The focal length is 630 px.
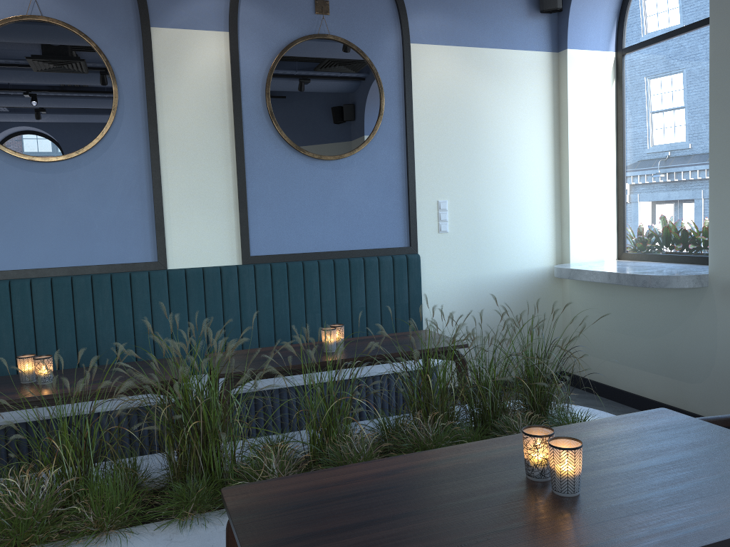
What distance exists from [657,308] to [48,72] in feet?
13.6

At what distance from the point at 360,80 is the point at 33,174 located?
2207 millimetres

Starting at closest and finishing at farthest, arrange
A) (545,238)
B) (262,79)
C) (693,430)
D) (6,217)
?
(693,430)
(6,217)
(262,79)
(545,238)

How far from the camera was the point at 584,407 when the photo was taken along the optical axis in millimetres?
3031

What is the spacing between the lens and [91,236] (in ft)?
12.9

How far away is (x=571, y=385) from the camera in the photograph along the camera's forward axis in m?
5.13

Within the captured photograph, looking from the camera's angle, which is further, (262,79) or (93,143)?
(262,79)

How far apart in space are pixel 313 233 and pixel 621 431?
2883mm

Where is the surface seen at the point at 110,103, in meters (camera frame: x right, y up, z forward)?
(-1.58, 1.05, 3.91)

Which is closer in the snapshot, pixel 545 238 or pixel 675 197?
pixel 675 197

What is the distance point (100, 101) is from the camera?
3887 millimetres

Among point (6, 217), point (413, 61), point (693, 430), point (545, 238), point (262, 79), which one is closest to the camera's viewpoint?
point (693, 430)

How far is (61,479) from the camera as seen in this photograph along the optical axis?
2.10 metres

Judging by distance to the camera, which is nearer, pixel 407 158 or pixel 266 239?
pixel 266 239

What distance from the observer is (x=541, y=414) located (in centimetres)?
273

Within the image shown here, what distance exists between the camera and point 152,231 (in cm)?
405

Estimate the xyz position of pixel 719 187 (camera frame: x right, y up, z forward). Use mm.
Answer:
(2103, 509, 3748)

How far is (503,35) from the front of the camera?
4853 mm

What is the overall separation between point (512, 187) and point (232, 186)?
218 cm

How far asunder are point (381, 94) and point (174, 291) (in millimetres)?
1989

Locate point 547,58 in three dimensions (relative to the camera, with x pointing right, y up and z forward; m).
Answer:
(1.45, 1.71, 5.00)

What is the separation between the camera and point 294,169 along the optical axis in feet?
14.3

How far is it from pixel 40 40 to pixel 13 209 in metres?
1.01
